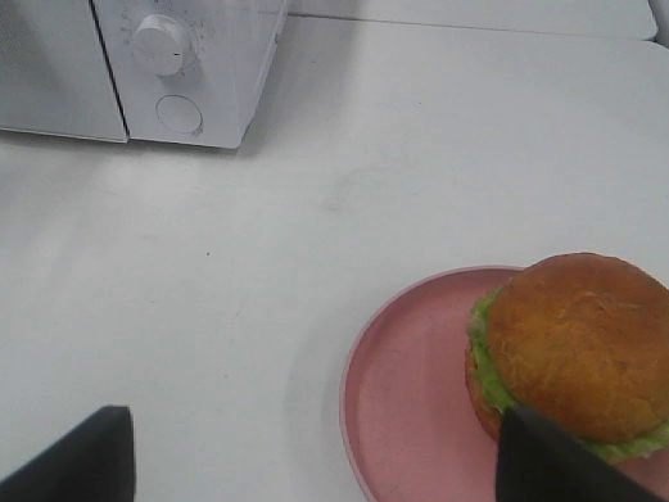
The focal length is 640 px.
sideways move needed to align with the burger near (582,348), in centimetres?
13 cm right.
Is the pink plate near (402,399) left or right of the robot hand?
Right.
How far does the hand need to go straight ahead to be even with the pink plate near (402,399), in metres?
0.23 m.
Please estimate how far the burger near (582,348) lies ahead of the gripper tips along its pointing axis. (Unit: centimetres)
17 cm.
